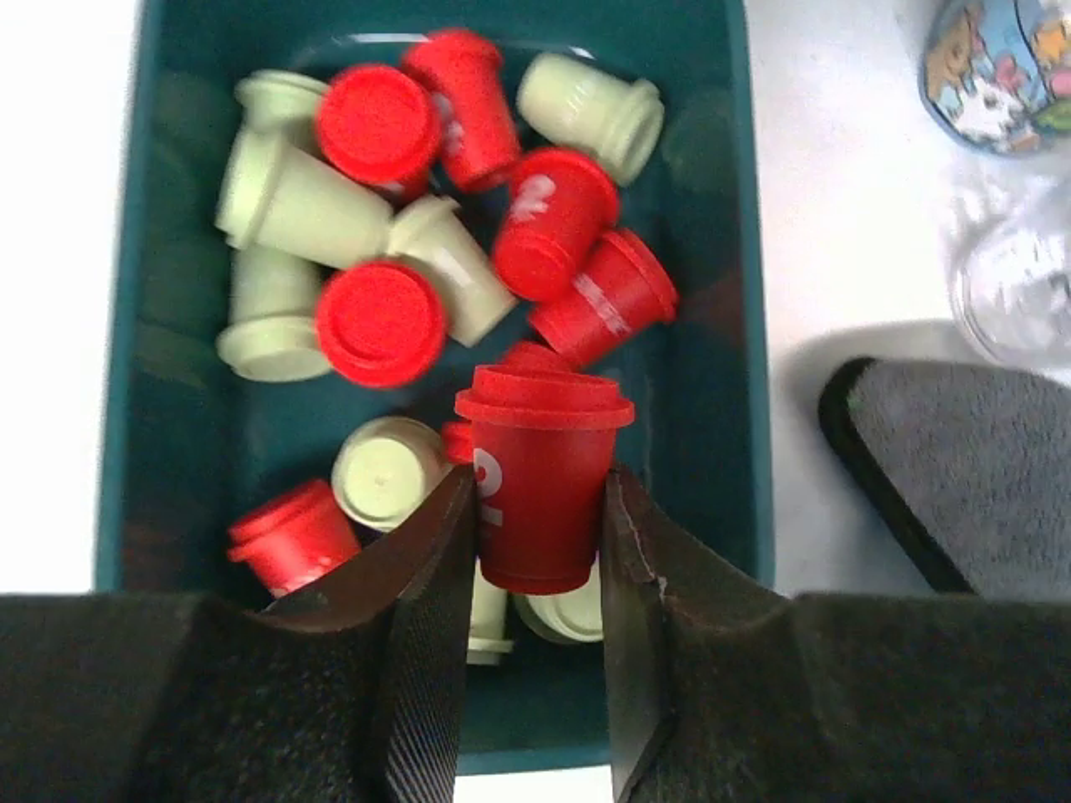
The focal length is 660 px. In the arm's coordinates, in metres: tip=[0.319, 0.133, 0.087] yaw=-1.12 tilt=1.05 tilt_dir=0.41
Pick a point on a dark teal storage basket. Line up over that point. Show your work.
Dark teal storage basket: at (203, 444)
Going straight down, the gripper lands at: (515, 485)
Offset right in the image: about -0.092 m
Offset up in the image: about 0.014 m
Image right, in the arm's axes = (cos(yaw), sin(yaw)) = (cos(-1.12), sin(-1.12)) = (0.436, -0.900)
Image up, in the arm's axes = (-sin(yaw), cos(yaw)) = (0.900, 0.436)
Move = offset right * image right + offset up * image up = -0.092 * (0.436, -0.900) + 0.014 * (0.900, 0.436) = (-0.028, 0.089) m
Goal = tip + move = (0.319, 0.133) + (-0.028, 0.089) = (0.291, 0.222) m
Distance to move = sqrt((-0.028)^2 + 0.089^2) = 0.093 m
Lined up already (within 0.02 m)? 0.093 >= 0.02, so no
